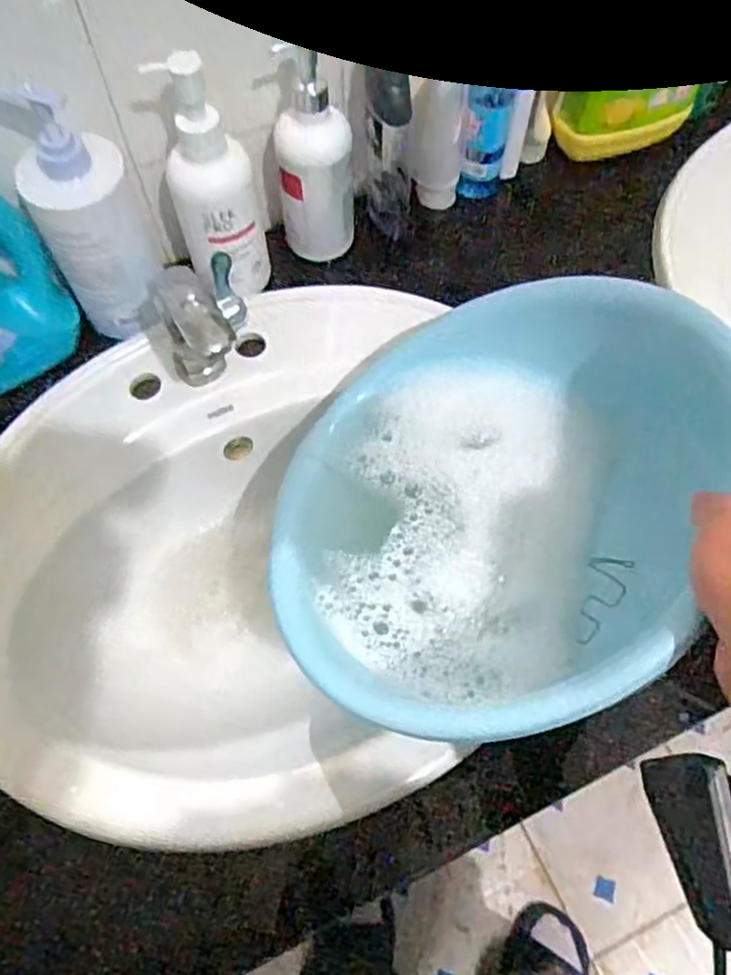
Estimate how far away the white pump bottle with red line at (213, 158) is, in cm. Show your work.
Endpoints: (173, 51), (247, 296)
Actual size ≈ 21.3 cm
Size in pixels = sqrt((247 - 173)^2 + (296 - 51)^2) = 256 px
Focal length ≈ 700 px
Depth = focal length * actual size / size in pixels = 700 * 21.3 / 256 = 58.2 cm
